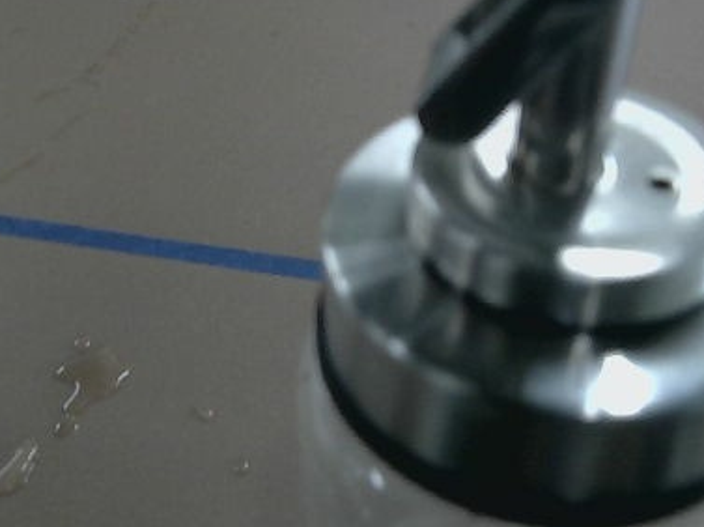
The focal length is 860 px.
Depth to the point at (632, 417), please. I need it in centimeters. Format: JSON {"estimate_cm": 10.8}
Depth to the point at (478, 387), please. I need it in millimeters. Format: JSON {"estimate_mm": 110}
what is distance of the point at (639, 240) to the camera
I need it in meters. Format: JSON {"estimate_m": 0.111}
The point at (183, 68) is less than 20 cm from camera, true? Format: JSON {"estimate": false}
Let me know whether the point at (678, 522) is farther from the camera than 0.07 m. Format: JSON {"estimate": true}
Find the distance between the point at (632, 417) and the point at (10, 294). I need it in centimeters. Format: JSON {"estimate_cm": 25.5}
